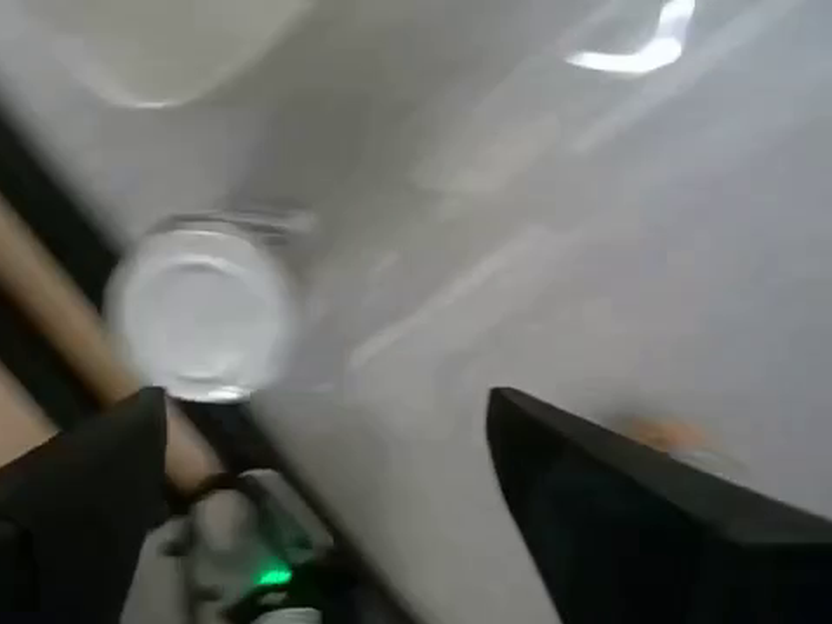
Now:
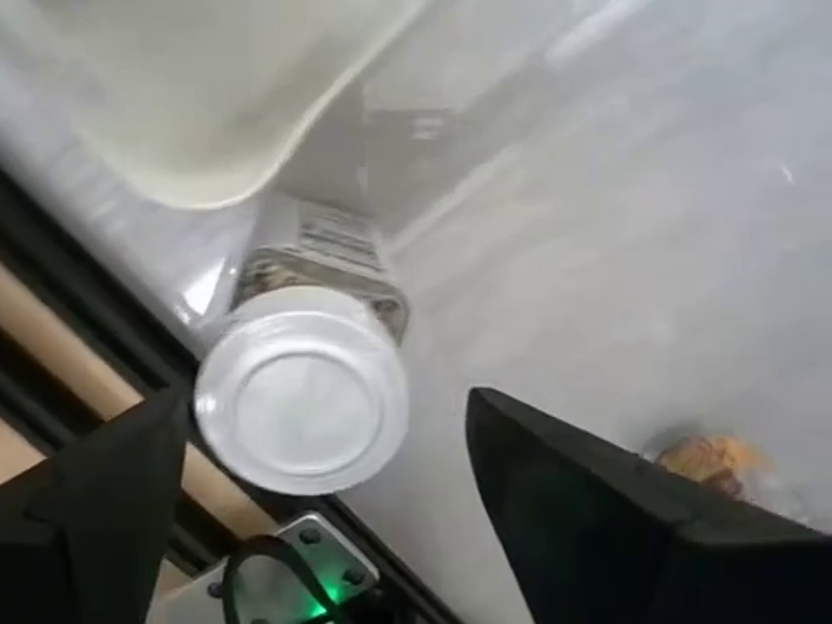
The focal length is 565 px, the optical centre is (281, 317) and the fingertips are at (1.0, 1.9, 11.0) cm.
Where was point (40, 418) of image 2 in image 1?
[24, 365]
